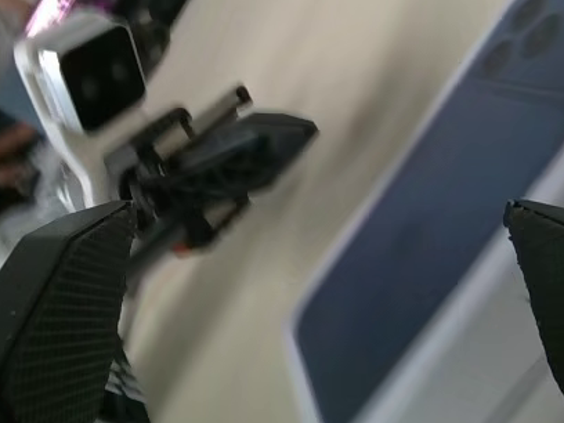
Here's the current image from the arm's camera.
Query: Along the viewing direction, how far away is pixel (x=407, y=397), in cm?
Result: 13.8 centimetres or so.
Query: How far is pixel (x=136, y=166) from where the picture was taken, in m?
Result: 0.252 metres, roughly.
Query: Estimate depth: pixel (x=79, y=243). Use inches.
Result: Somewhere near 3.0 inches.
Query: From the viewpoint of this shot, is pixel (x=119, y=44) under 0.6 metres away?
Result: Yes.
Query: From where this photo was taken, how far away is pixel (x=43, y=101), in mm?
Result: It's roughly 237 millimetres from the lens.
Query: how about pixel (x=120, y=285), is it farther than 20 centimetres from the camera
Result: No.
